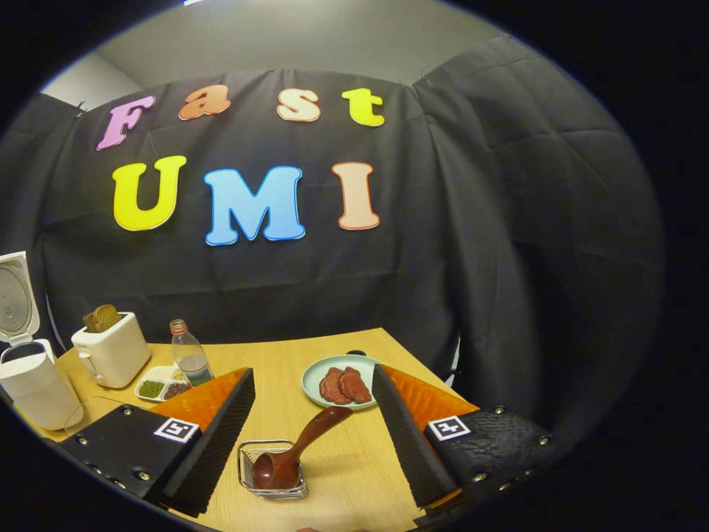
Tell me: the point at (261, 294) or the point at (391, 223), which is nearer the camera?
the point at (261, 294)

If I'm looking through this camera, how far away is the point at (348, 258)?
approx. 81.9 cm

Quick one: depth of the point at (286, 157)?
approx. 73.8 cm

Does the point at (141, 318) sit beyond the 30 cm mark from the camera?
yes

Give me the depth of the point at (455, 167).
approx. 82.1 cm

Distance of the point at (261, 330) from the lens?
approx. 74.6 cm

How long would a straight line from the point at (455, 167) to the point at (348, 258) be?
approx. 60.8 cm

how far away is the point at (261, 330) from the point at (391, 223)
approx. 63.8 cm

